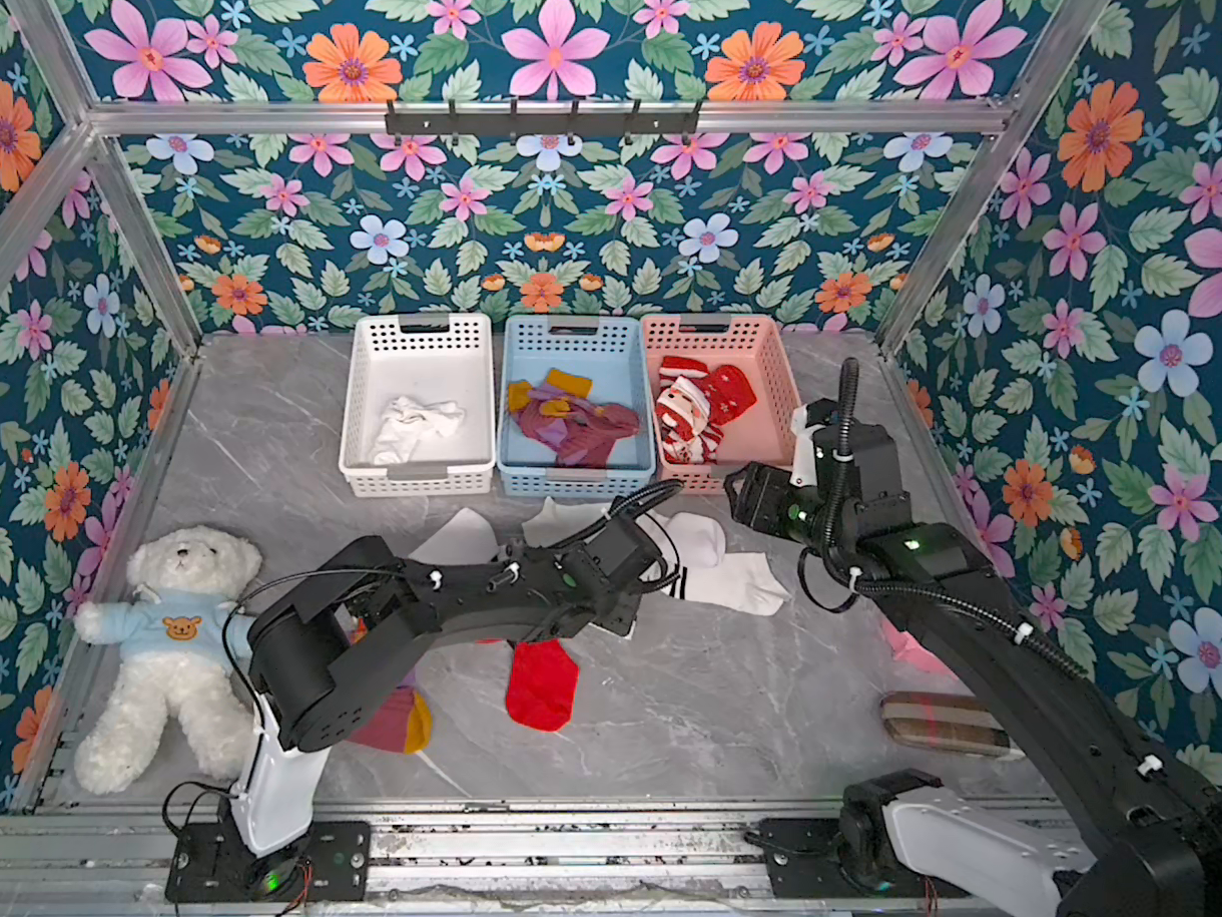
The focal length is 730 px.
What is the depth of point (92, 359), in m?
1.014
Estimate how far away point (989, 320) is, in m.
1.025
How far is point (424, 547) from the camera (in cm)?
97.3
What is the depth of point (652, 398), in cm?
103.4
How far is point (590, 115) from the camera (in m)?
0.936
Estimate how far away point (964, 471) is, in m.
1.092
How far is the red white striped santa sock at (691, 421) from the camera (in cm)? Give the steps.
True size ≈ 12.1 cm
Endpoints: (691, 378), (691, 464)
Size in pixels = 464 - 378 = 86 px
Distance = focal length × true size / size in pixels = 730 × 12.1 / 86 = 102.7 cm
